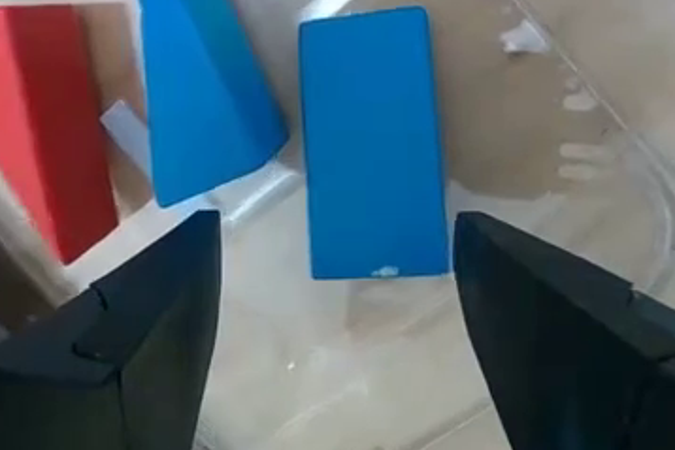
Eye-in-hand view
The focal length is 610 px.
Query: Tell me the sideways distance I'd have to cover to line up with the blue block near [374, 147]. (in centimetres)
Result: right by 1.0 centimeters
Query: how much the gripper must go left-right, up-down and front-back for touching the red block near [8, 59], in centimetres?
Result: left by 6.9 centimeters; up by 2.8 centimeters; forward by 3.3 centimeters
Query: Approach-axis distance from fingertips to the blue block near [374, 147], please. (in centimetres)
Result: 2.8 centimeters
